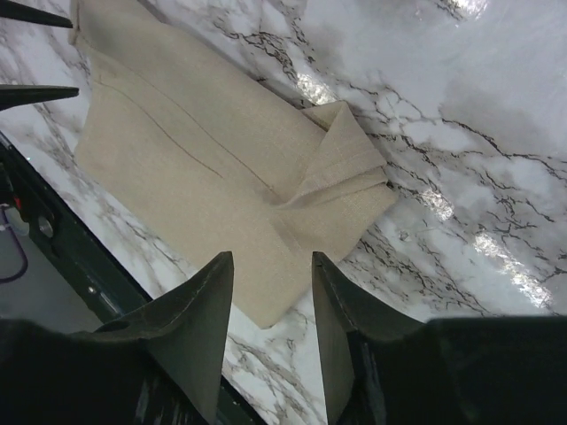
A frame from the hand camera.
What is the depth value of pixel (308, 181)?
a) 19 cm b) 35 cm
a
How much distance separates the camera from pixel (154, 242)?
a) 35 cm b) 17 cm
a
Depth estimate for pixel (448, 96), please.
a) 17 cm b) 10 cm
a
